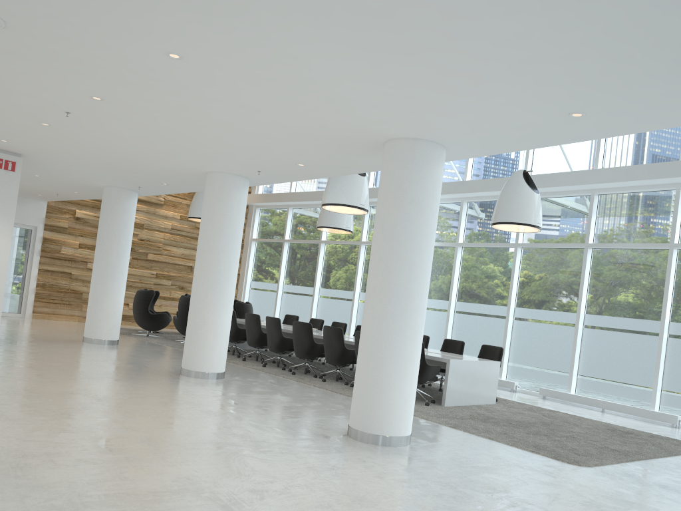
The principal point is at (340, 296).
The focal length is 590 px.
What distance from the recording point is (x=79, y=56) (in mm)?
4879

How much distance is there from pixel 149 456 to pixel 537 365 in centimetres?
972

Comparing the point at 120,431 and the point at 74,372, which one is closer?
the point at 120,431

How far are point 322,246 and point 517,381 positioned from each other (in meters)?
7.22

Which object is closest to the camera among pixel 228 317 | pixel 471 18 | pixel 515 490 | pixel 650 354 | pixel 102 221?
pixel 471 18

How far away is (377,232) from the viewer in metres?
6.10

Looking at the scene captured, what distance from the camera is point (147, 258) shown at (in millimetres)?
17385

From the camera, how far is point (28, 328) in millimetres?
12869

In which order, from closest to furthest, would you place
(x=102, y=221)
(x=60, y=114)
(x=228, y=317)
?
(x=60, y=114) < (x=228, y=317) < (x=102, y=221)

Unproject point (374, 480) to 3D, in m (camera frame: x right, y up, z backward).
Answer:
(0.27, -1.45, -4.66)

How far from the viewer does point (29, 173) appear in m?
11.3

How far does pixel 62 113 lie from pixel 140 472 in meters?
4.53

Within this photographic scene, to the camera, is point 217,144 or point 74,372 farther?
point 74,372

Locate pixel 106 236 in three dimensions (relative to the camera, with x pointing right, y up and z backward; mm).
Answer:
(-4565, 1168, -11518)

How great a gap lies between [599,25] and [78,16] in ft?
11.2

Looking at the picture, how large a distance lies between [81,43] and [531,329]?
10455 mm

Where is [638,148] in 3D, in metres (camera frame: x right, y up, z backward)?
(5.74, 2.86, -11.37)

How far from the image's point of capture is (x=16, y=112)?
689 cm

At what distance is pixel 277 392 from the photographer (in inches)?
332

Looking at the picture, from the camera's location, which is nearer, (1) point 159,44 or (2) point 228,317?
(1) point 159,44

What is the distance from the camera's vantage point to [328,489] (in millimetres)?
4272

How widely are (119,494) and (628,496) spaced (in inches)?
165

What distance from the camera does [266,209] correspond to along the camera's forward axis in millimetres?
19404
